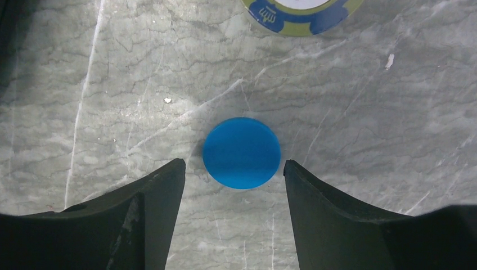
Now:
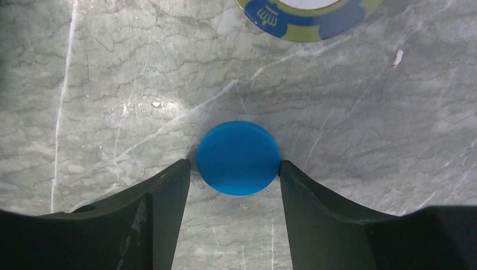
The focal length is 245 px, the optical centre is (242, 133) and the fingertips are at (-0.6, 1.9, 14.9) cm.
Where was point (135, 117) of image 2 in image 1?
[148, 112]
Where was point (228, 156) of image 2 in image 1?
[232, 149]
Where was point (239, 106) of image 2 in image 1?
[243, 103]
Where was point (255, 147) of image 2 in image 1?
[257, 141]
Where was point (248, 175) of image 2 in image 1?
[250, 168]
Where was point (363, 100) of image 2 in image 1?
[358, 100]
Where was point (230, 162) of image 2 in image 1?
[233, 155]
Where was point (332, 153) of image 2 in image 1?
[330, 150]
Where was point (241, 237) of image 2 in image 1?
[243, 231]
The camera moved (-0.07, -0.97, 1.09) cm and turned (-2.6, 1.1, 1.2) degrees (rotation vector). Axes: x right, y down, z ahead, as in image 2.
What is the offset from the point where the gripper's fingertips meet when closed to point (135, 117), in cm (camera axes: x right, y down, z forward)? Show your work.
In image 1: (148, 112)
Lens distortion: small
Corrected for the turn = (148, 112) rotated by (2.6, -1.1, -1.2) degrees = (142, 103)
Shift in y = 103 - 117 = -14 px
Pixels from centre = 103 - 133 = -30 px
Depth = (focal length * move down - pixels from centre * move ahead) / shift = (245 * (-0.97) - (-30) * 1.09) / (-14) = (-237.65 - (-32.7)) / (-14) = -204.95 / (-14) = 14.6 cm
Right of the camera = (x - centre x) * depth / focal length = (135 - 242) * 14.6 / 245 = -6.4 cm
Down from the camera = (y - centre y) * depth / focal length = (117 - 133) * 14.6 / 245 = -1.0 cm
Offset = (right, down, depth) - fingertips = (-6.4, -1.0, 14.6) - (-0.6, 1.9, 14.9) = (-5.8, -2.9, -0.3) cm
Would closing now pinch that exact spot? no
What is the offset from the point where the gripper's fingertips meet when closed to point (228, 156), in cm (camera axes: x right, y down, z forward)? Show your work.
In image 1: (232, 149)
Lens distortion: small
Corrected for the turn = (232, 149) rotated by (2.6, -1.1, -1.2) degrees = (228, 138)
Shift in y = 138 - 156 = -18 px
Pixels from centre = 138 - 133 = 5 px
Depth = (focal length * move down - pixels from centre * move ahead) / shift = (245 * (-0.97) - 5 * 1.09) / (-18) = (-237.65 - 5.45) / (-18) = -243.1 / (-18) = 13.5 cm
Right of the camera = (x - centre x) * depth / focal length = (228 - 242) * 13.5 / 245 = -0.8 cm
Down from the camera = (y - centre y) * depth / focal length = (156 - 133) * 13.5 / 245 = 1.3 cm
Offset = (right, down, depth) - fingertips = (-0.8, 1.3, 13.5) - (-0.6, 1.9, 14.9) = (-0.2, -0.6, -1.4) cm
Would closing now pinch that exact spot? maybe
